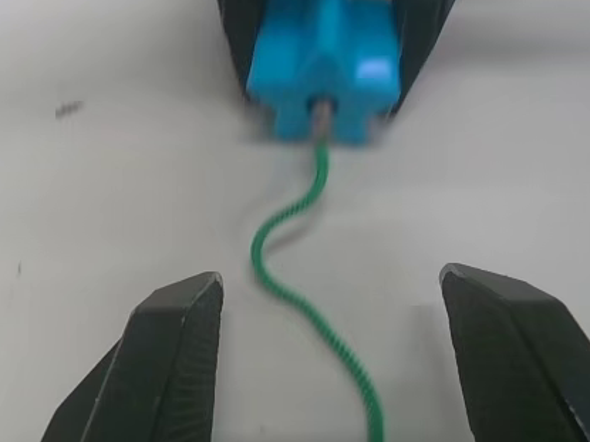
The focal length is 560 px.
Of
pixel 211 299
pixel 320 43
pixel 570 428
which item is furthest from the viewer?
pixel 320 43

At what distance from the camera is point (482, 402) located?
3.09 inches

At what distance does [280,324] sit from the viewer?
11.4 cm

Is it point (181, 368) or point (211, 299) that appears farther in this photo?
point (211, 299)

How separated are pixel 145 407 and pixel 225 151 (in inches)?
3.39

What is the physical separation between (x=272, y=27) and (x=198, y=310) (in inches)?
2.95

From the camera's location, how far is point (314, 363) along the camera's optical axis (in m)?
0.11

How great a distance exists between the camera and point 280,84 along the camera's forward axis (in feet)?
0.39

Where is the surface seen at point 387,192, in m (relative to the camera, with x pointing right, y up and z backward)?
(0.021, 0.007, -0.132)

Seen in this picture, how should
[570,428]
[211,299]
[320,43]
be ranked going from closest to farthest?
[570,428]
[211,299]
[320,43]

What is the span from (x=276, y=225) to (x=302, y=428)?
4.3cm

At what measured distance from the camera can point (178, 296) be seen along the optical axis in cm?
8.0

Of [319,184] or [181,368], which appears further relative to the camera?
[319,184]

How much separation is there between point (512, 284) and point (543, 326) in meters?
0.02

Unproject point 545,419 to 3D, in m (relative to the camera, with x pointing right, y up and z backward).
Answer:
(0.028, -0.022, -0.062)

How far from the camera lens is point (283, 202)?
0.13m

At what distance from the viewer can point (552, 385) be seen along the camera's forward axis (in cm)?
6.2

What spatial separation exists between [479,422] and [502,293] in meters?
0.02

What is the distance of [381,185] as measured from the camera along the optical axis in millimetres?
133

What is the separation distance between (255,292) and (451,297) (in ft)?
0.14

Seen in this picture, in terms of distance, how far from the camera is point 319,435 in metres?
0.10

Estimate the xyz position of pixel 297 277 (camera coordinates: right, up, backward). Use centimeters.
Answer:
(0.1, -1.2, -11.9)

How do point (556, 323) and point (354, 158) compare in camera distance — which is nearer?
point (556, 323)
